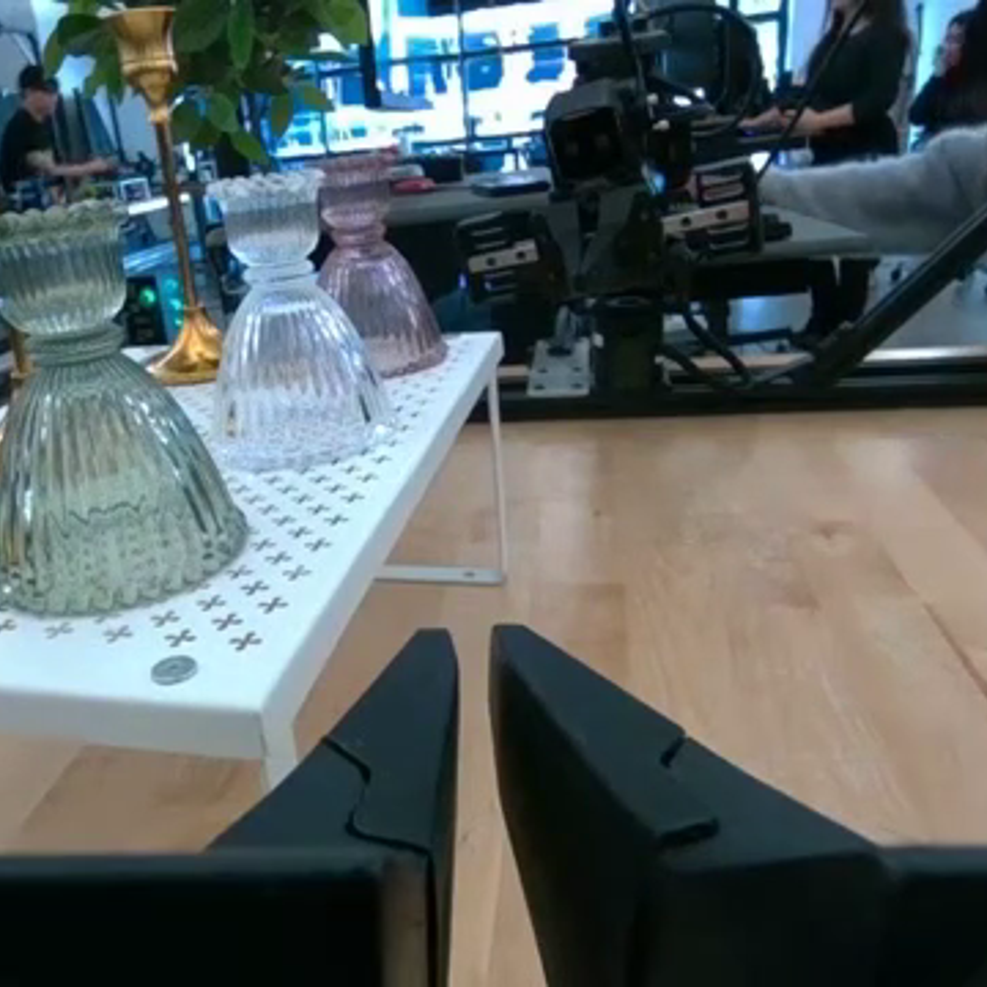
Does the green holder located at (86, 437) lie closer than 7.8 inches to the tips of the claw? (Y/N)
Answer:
Y
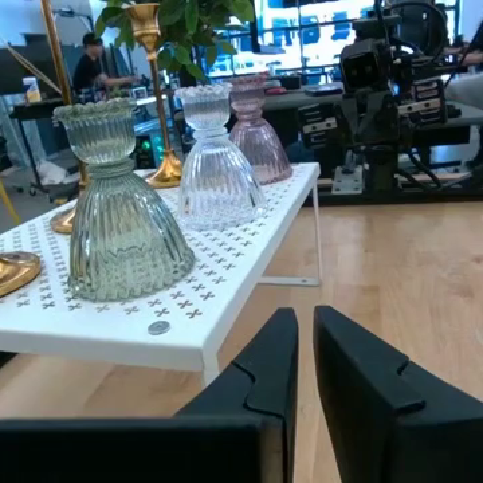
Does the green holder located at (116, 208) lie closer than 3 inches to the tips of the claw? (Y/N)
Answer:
N
